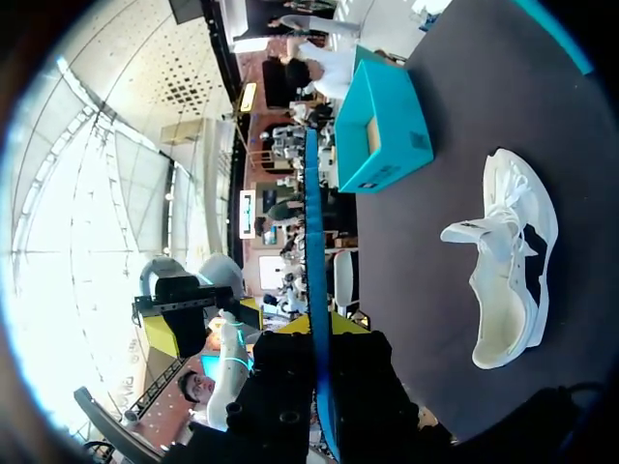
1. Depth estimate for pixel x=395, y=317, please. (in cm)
The camera sees pixel x=395, y=317 at a depth of 59.6 centimetres.
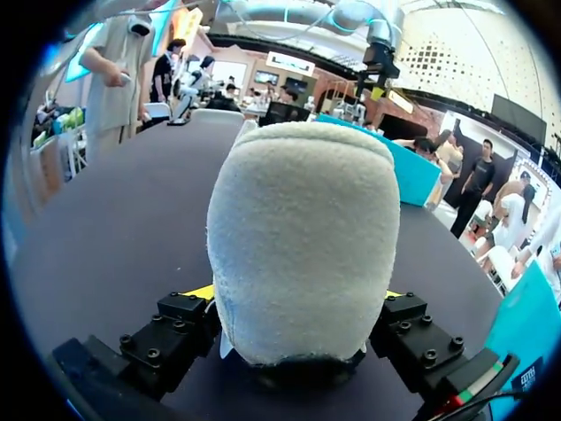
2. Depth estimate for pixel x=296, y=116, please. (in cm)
The camera sees pixel x=296, y=116 at a depth of 180.7 centimetres.
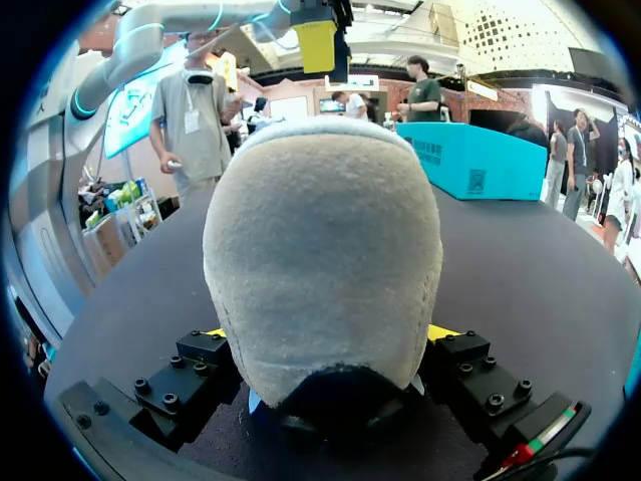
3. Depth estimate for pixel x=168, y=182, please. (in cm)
The camera sees pixel x=168, y=182 at a depth of 249.1 centimetres.
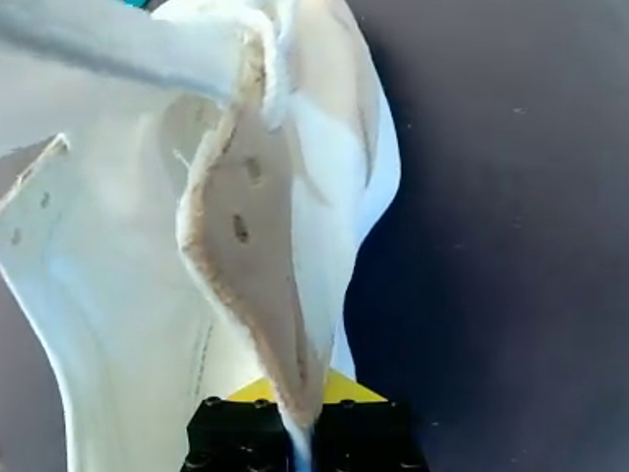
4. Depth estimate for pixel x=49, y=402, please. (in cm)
The camera sees pixel x=49, y=402 at a depth of 23.6 centimetres.
